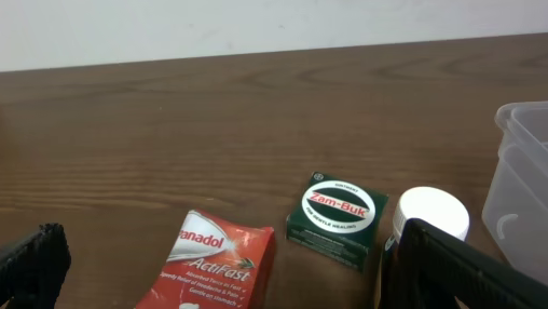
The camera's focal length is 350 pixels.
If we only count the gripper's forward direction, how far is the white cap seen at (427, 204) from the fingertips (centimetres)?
6.1
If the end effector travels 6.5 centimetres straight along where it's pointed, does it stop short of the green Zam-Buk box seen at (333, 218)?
yep
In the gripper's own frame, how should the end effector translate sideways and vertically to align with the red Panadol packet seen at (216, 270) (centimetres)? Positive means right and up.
(-0.4, -12.0)
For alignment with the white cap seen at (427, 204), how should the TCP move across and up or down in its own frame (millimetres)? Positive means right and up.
(+99, -40)
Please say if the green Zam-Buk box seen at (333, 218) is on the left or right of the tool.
right
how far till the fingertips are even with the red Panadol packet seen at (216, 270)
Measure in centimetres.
9.0
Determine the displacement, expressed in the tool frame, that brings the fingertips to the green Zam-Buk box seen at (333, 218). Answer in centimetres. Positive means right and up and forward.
(+8.5, -11.7, +13.5)
